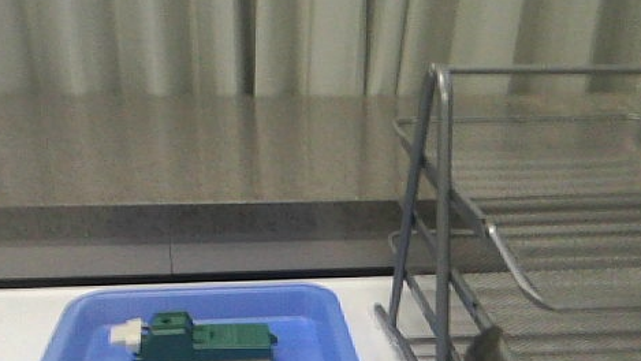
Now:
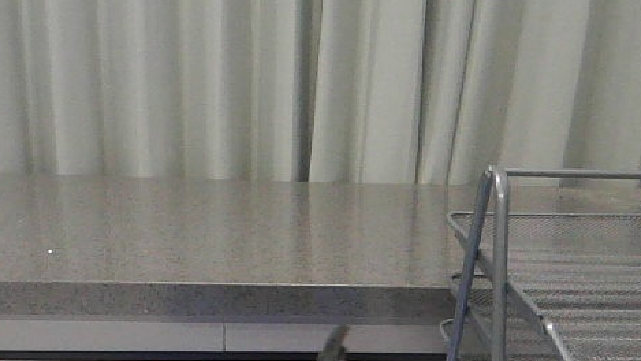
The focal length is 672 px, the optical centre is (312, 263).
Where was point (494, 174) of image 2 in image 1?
[436, 73]
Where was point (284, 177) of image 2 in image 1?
[228, 90]
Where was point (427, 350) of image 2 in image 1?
[376, 264]
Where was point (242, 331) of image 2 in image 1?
[189, 251]
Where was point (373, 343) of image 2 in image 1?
[322, 259]
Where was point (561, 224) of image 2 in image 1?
[507, 130]
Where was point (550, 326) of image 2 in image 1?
[492, 229]
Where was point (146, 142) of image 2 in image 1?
[78, 56]
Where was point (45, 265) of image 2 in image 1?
out of view
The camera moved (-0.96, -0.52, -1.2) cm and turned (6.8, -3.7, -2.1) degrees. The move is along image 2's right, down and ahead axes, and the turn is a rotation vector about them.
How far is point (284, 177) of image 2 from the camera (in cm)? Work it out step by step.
Match in image 1: (228, 90)
Lens distortion: small
With the camera's turn undone = (228, 90) rotated by (-6.8, 3.7, 2.1) degrees = (278, 172)
Disparity in x = 278 - 284 = -6 px, too small to triangulate
Depth ≈ 117.7 cm
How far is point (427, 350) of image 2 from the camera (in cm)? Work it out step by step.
Match in image 1: (376, 264)
Lens distortion: small
With the camera's turn undone = (376, 264) rotated by (-6.8, 3.7, 2.1) degrees = (419, 348)
Disparity in x = 419 - 427 = -8 px, too small to triangulate
Depth ≈ 77.2 cm
